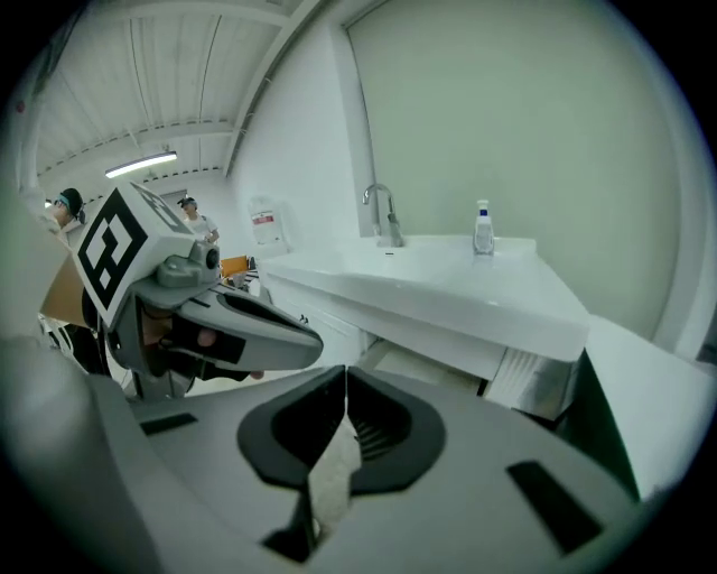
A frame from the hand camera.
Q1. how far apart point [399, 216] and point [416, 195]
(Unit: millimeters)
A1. 141 mm

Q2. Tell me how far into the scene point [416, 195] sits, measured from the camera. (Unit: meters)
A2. 0.729 m

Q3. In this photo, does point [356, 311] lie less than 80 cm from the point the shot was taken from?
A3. yes

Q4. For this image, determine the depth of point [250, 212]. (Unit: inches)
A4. 54.0 in

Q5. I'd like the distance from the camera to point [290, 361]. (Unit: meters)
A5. 0.109 m

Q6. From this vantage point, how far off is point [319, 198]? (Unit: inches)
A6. 40.2 in

